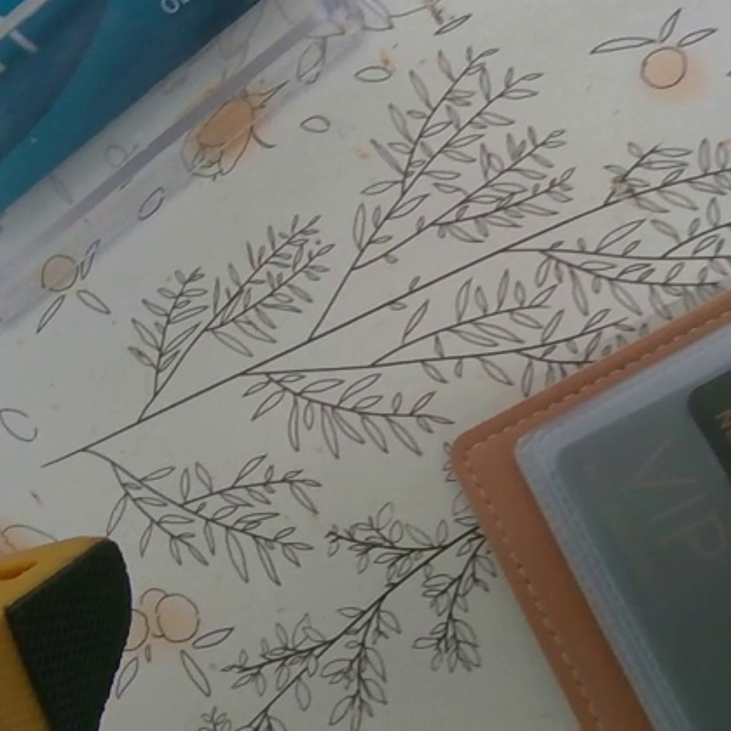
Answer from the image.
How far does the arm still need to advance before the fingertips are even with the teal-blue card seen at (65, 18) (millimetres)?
68 millimetres
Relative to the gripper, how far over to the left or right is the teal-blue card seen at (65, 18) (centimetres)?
Left by 7.3 centimetres
